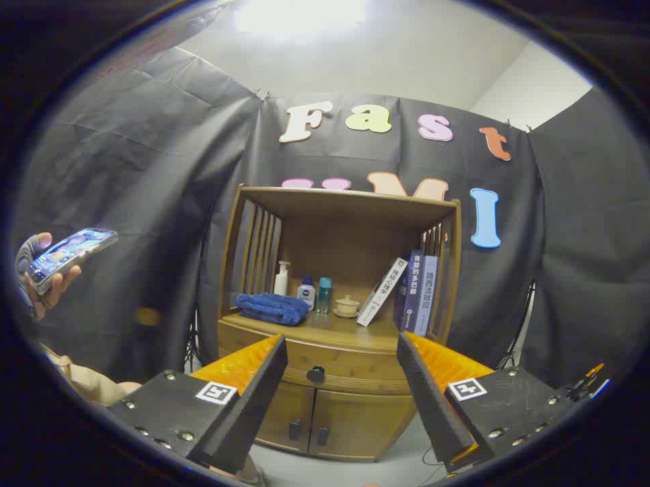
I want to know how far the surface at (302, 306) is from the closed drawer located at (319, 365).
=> 0.228 m
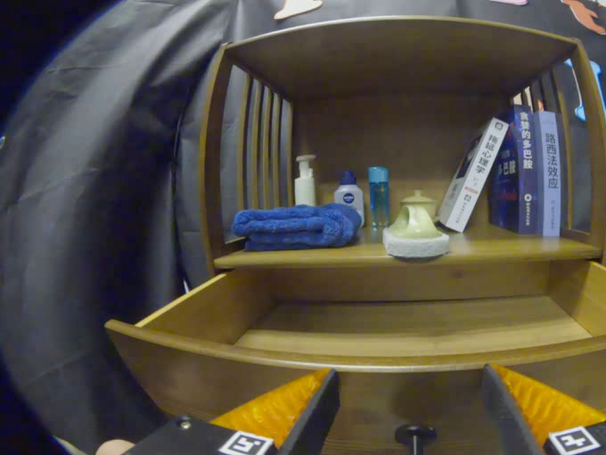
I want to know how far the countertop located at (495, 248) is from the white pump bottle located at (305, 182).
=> 0.422 m
